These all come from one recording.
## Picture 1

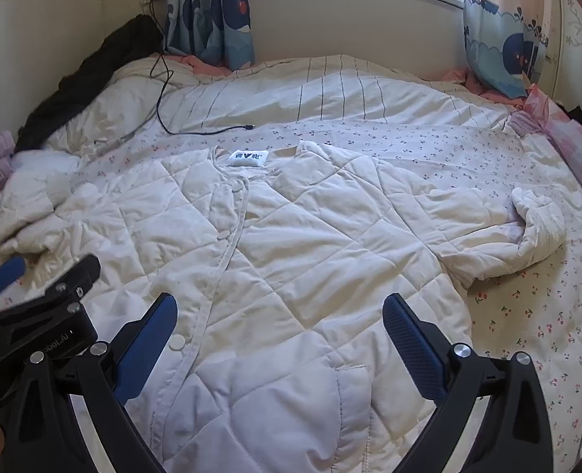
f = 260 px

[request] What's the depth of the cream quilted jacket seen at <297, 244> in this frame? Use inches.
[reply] It's 10.4 in away.
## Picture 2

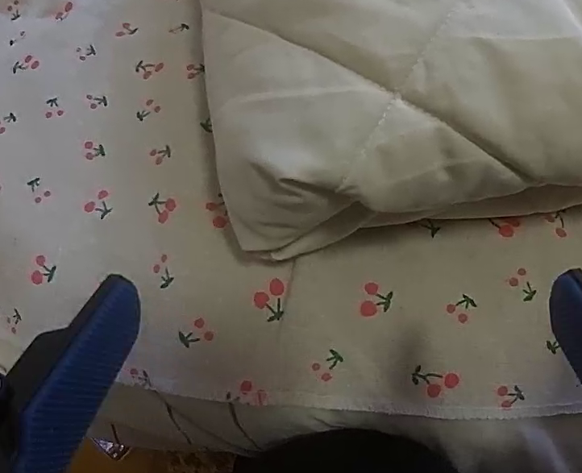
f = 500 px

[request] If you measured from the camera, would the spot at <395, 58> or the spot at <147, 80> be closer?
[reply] It looks like the spot at <395, 58> is nearer.
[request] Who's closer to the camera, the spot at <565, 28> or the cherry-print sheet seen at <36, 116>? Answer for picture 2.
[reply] The spot at <565, 28>.
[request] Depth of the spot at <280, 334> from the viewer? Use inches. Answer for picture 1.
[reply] The spot at <280, 334> sits about 7.9 in away.
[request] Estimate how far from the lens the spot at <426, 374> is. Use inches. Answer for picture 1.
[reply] It's 2.8 in away.
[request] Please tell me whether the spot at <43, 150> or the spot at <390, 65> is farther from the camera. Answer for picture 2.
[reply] The spot at <43, 150> is farther.
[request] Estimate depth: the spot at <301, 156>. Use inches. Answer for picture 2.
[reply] Roughly 5.8 in from the viewpoint.
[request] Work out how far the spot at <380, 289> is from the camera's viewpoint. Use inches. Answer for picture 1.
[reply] Depth: 8.6 in.
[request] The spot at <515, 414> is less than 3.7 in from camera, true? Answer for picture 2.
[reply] nope
